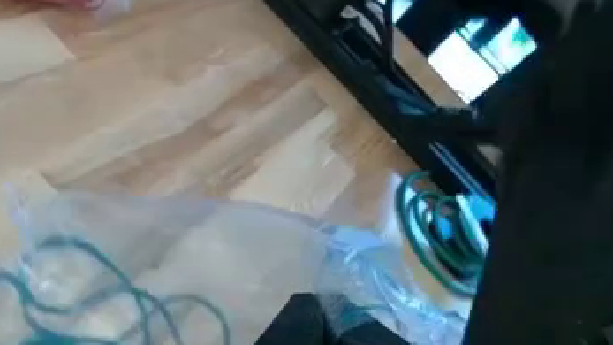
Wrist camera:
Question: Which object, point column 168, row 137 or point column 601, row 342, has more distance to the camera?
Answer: Point column 601, row 342.

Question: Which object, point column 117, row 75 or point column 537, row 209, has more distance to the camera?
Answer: Point column 117, row 75.

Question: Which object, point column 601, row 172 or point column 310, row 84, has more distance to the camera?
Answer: Point column 310, row 84.

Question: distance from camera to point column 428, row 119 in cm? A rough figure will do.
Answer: About 52 centimeters.

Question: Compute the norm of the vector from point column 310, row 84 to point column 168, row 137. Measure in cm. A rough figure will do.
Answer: About 17 centimeters.

